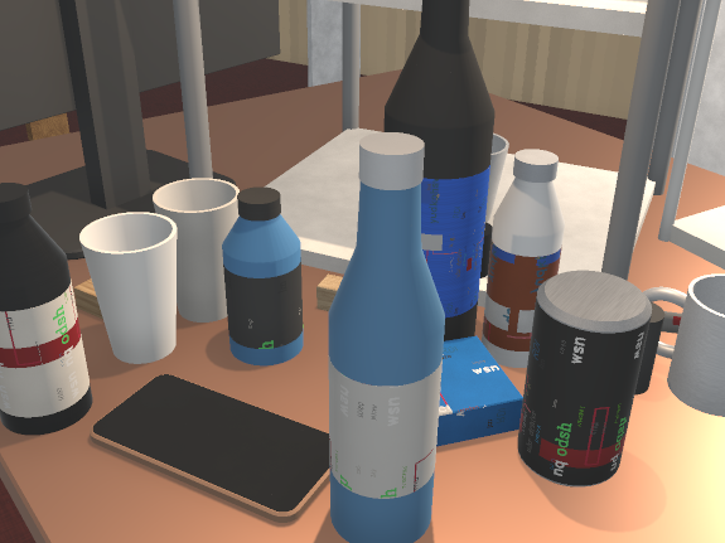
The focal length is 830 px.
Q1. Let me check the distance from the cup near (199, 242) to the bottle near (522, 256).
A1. 24.0 cm

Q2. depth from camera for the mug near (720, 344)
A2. 54.6 cm

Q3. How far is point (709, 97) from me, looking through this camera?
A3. 170.9 cm

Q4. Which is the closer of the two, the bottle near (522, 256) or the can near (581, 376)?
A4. The can

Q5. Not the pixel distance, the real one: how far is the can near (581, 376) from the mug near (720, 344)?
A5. 14.2 cm

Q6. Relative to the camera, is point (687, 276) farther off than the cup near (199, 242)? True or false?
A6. True

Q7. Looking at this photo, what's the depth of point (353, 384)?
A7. 41.5 cm

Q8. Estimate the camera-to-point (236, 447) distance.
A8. 52.8 cm

